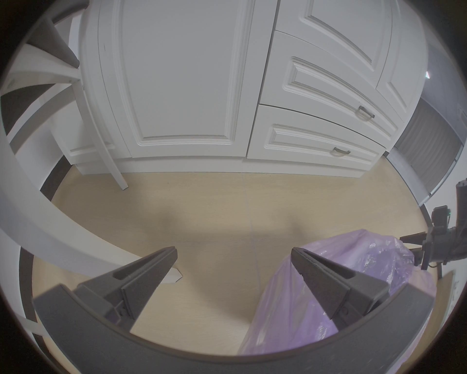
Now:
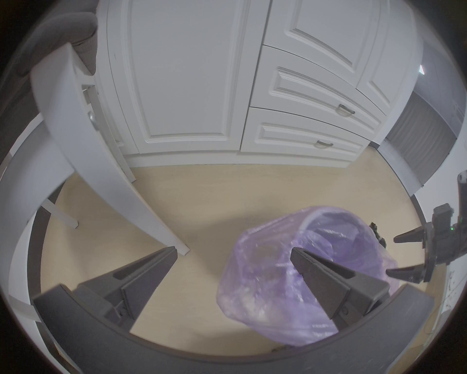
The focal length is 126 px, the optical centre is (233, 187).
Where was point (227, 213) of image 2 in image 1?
[228, 232]
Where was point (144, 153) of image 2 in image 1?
[137, 157]
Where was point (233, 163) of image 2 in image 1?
[237, 171]
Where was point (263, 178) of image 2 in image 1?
[272, 189]
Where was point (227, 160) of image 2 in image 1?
[231, 167]
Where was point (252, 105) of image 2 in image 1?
[261, 102]
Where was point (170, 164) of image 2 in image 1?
[166, 171]
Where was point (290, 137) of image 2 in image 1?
[304, 142]
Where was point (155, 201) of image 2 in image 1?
[146, 213]
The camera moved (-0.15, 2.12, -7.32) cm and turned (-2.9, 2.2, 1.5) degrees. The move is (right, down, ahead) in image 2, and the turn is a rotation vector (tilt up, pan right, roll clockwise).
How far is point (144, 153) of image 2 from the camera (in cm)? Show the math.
Same point in image 1: (137, 157)
Lens distortion: too large to triangulate
Depth ~ 43.1 cm
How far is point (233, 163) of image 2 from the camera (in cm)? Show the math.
Same point in image 1: (237, 171)
Lens distortion: small
With the camera's turn undone = (237, 171) rotated by (2.9, -2.2, -1.5) degrees = (232, 164)
Parallax in x = 232 - 233 = -1 px, too small to triangulate
Depth ~ 56.0 cm
